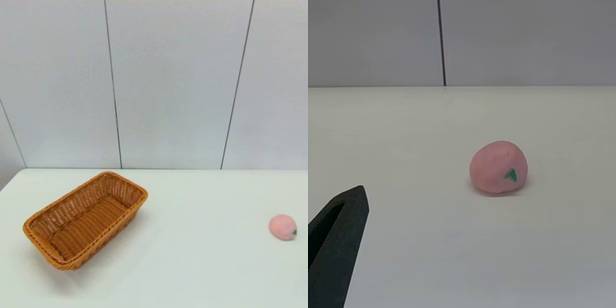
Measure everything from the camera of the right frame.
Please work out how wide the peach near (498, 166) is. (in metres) Around 0.060 m, I'd say.
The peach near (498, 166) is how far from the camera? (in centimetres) The camera is 40.9 cm from the peach near (498, 166).
